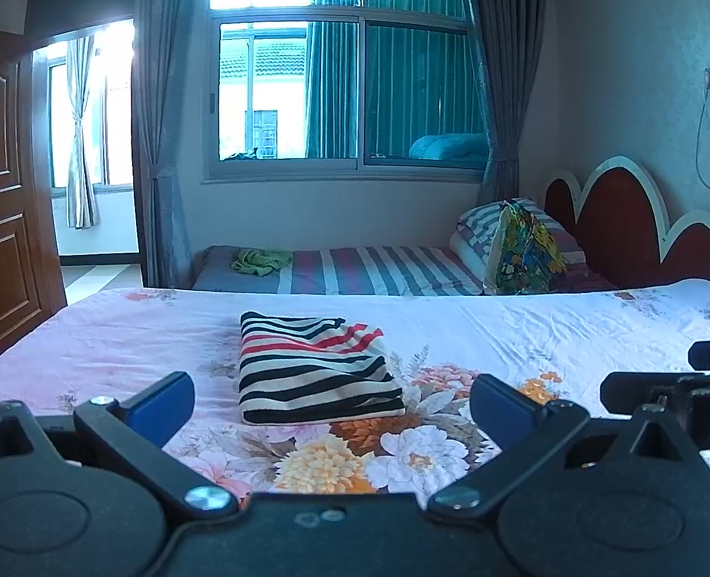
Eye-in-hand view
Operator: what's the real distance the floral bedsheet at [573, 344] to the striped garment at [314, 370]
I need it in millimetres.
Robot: 529 millimetres
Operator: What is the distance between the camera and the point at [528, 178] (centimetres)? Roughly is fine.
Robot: 227 centimetres
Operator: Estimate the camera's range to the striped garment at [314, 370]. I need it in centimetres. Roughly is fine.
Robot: 56 centimetres
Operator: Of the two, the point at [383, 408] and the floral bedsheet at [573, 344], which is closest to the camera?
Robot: the point at [383, 408]
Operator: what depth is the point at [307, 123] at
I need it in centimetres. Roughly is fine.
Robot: 222 centimetres
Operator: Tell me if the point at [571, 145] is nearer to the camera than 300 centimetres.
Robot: yep
